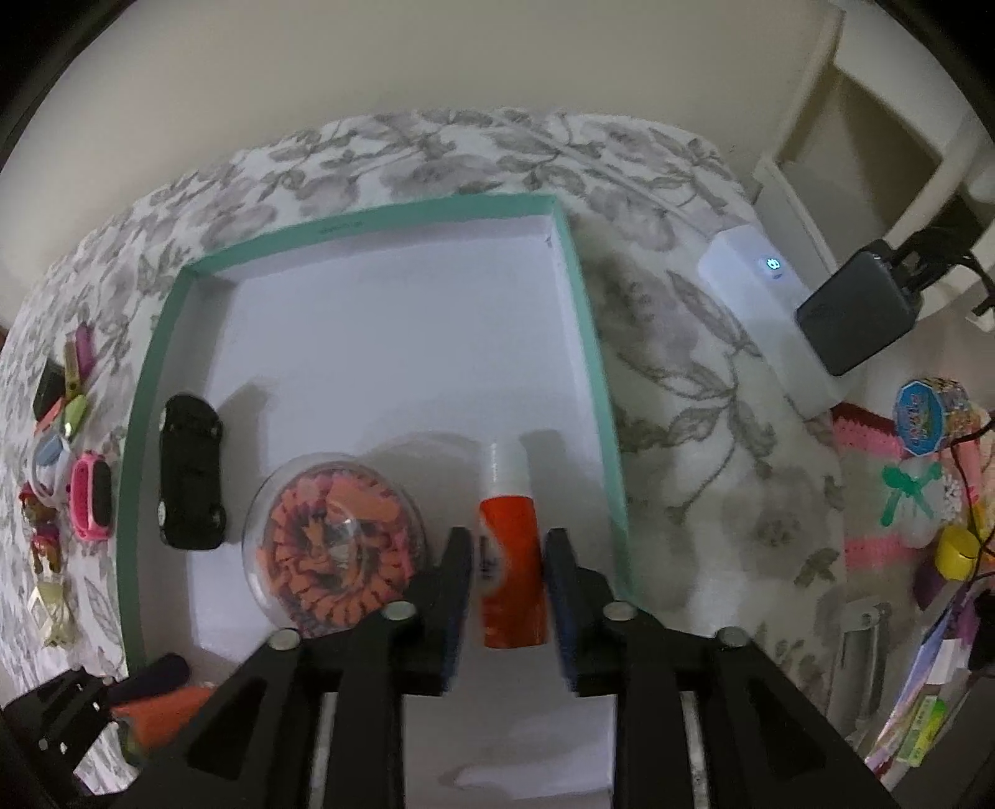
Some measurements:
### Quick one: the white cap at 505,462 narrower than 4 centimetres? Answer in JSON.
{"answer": true}

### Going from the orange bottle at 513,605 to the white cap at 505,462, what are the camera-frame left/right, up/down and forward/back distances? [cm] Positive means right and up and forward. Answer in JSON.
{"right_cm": -0.2, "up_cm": 4.3, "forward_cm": 3.0}

